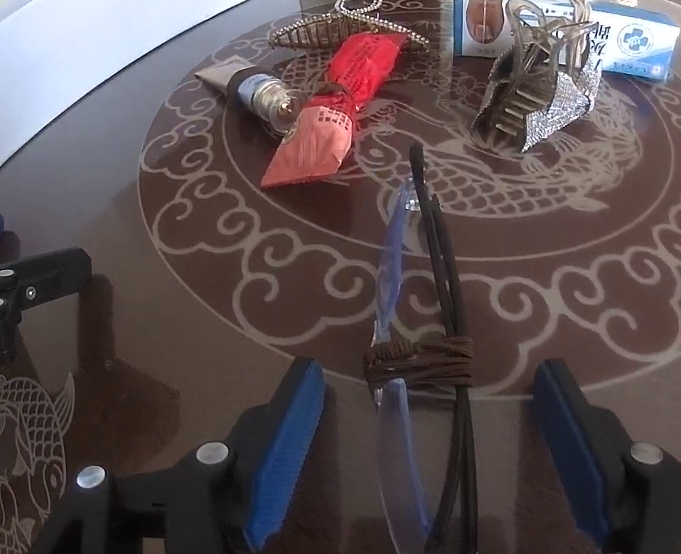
Q: Give the pixel coordinates of a tube.
A: (x=257, y=90)
Q: Locate a dark table with one point.
A: (x=665, y=335)
Q: please estimate depth for the blue-white box located at (x=635, y=41)
Measure in inches. Use a full sentence.
A: Looking through the camera, the blue-white box located at (x=635, y=41) is about 7.0 in away.
Q: Quick one: depth of the red packet, in inches? Use a full sentence.
A: The camera is separated from the red packet by 6.4 in.
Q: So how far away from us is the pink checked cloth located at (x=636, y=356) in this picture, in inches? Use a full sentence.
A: I can't tell, because I don't see any pink checked cloth.
